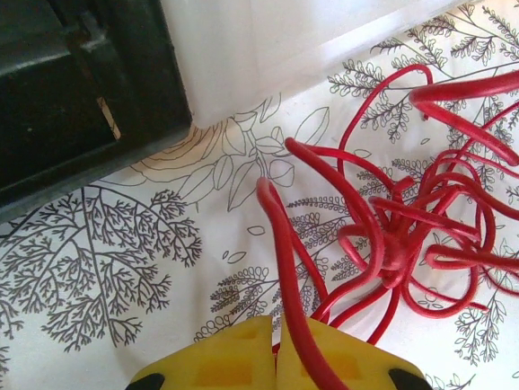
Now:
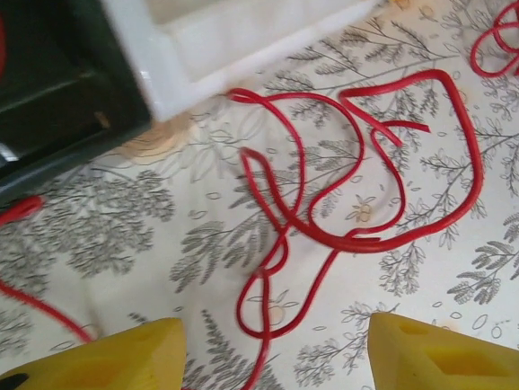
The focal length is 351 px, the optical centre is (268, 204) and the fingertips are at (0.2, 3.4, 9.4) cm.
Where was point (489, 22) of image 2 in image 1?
out of view
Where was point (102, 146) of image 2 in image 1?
[110, 165]
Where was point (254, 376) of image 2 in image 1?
out of view
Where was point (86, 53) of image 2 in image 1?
[92, 3]
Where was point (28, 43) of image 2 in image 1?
out of view
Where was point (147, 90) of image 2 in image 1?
[192, 77]
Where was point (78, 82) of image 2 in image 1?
[70, 55]
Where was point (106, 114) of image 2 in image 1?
[112, 112]
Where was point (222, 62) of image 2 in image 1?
[304, 40]
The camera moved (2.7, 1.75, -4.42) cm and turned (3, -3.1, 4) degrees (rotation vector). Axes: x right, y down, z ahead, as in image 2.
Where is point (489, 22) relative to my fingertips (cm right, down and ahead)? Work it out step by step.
Same point in image 1: out of view, so can't triangulate
Estimated depth: about 21.6 cm
Right of the camera: about 13.8 cm
Down from the camera: about -11.4 cm
From the fingertips = (right, down, depth) - fingertips = (13.8, -11.4, 21.6) - (0.2, 3.4, 9.4) = (13.6, -14.8, 12.2) cm
Between the fingers? no
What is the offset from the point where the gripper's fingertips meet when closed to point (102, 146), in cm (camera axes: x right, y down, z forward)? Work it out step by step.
Same point in image 1: (110, 165)
Lens distortion: small
Without the rotation = (110, 165) rotated by (-3, 3.1, -4) degrees = (131, 194)
Disparity in y = 194 - 146 = 48 px
Pixels from centre = 194 - 204 = -10 px
Depth = (focal length * move down - pixels from centre * move ahead) / disparity = (351 * 1.75 - (-10) * (-4.42)) / 48 = (614.25 - 44.2) / 48 = 570.05 / 48 = 11.9 cm
Right of the camera = (x - centre x) * depth / focal length = (102 - 268) * 11.9 / 351 = -5.6 cm
Down from the camera = (y - centre y) * depth / focal length = (146 - 204) * 11.9 / 351 = -2.0 cm
From the fingertips = (right, down, depth) - fingertips = (-5.6, -2.0, 11.9) - (0.2, 3.4, 9.4) = (-5.8, -5.4, 2.5) cm
Between the fingers? no
